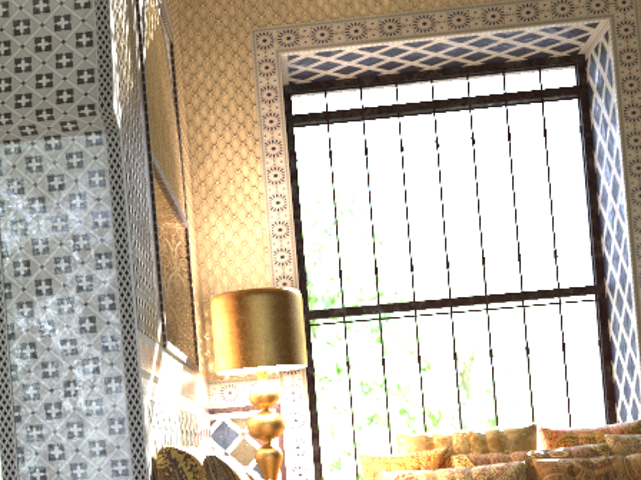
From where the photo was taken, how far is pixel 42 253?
19.7 feet

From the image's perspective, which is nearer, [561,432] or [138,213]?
[138,213]

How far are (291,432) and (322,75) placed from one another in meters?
3.42

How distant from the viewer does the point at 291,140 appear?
12243 mm

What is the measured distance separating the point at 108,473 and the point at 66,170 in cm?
146

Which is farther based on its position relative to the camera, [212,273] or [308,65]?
[308,65]

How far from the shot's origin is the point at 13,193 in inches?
239

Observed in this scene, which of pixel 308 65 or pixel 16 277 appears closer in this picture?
pixel 16 277

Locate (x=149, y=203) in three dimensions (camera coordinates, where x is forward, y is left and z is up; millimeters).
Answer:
(7434, 996, 214)

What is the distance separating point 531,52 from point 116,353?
719 cm

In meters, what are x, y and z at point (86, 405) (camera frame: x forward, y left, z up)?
(5.90, 1.11, -0.77)

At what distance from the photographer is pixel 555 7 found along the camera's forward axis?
11.5 m

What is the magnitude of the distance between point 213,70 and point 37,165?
17.7ft

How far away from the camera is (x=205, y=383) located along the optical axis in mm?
10592

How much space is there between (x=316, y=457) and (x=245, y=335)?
93.2 inches

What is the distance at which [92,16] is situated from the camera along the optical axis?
243 inches

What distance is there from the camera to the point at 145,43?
7.98 metres

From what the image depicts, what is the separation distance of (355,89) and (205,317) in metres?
3.03

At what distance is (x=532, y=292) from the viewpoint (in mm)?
12035

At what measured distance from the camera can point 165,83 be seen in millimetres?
9250

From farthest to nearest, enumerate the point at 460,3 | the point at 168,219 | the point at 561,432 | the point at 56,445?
the point at 460,3, the point at 561,432, the point at 168,219, the point at 56,445

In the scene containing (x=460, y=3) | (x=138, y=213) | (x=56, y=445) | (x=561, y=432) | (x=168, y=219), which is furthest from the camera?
(x=460, y=3)

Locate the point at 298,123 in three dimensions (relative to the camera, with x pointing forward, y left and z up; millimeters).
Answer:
(12302, 223, 1083)
